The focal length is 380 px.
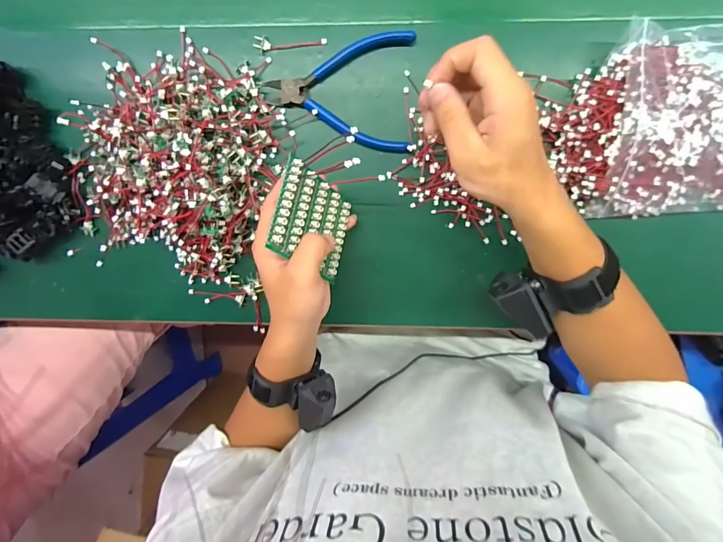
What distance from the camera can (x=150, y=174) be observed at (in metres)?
0.353

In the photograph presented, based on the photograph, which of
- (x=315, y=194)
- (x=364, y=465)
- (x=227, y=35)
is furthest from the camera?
(x=227, y=35)

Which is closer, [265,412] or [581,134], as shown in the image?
[581,134]

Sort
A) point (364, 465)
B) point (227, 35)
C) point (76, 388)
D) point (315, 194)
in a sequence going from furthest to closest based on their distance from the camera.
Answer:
point (76, 388)
point (227, 35)
point (315, 194)
point (364, 465)

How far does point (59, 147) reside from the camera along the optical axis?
0.372 metres

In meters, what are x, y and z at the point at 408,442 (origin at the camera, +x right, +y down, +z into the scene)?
(0.039, 0.144, 0.318)

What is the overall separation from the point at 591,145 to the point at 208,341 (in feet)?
3.936

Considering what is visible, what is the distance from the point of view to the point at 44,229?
378 mm

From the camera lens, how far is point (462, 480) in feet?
0.896

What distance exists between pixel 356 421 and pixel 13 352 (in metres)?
0.521

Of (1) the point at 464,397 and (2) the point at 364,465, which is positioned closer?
(2) the point at 364,465

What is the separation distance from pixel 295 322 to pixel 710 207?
41.0 centimetres

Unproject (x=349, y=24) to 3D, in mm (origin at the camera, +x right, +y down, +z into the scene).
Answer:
(-11, -233, 358)

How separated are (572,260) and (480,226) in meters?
0.109

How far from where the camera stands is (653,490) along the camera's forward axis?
0.822 feet

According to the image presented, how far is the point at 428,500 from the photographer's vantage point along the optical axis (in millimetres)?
262

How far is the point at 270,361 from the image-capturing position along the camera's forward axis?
0.342 metres

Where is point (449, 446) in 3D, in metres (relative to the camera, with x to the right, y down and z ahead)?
(0.071, 0.142, 0.307)

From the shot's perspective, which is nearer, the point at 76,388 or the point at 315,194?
the point at 315,194

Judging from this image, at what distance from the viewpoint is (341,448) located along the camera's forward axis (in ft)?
1.067

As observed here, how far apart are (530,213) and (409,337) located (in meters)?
0.328

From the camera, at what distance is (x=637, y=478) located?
0.261m

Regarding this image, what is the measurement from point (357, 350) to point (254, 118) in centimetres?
31.3
